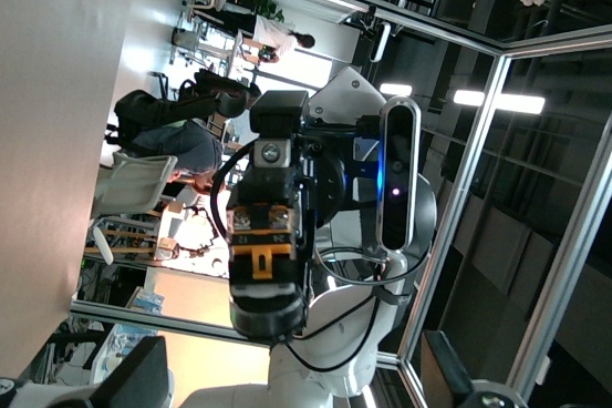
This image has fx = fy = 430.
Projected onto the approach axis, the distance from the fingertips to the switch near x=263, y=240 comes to 0.159 m.
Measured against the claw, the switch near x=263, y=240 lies left.
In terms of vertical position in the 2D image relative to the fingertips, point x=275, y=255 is further up.
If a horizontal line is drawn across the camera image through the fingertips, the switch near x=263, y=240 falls above it.
